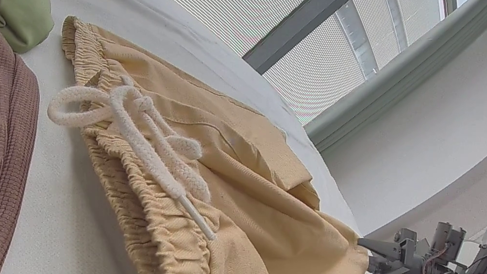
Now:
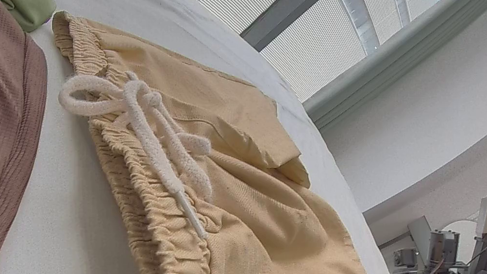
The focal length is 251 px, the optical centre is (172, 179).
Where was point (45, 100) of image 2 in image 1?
[34, 137]
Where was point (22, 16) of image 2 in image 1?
[14, 35]
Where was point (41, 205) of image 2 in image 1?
out of view
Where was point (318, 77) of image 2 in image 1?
[318, 100]
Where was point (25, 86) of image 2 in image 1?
[10, 121]
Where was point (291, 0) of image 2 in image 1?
[292, 24]
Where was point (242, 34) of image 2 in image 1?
[244, 57]
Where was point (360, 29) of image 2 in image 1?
[357, 51]
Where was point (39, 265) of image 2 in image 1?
out of view
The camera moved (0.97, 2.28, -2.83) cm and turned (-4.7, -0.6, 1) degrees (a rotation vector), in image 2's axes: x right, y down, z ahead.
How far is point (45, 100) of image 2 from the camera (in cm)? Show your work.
Same point in image 1: (34, 137)
Lens distortion: too large to triangulate
Depth ≈ 17.4 cm
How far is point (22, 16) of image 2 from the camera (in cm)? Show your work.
Same point in image 1: (14, 35)
Lens distortion: too large to triangulate
Depth ≈ 18.7 cm
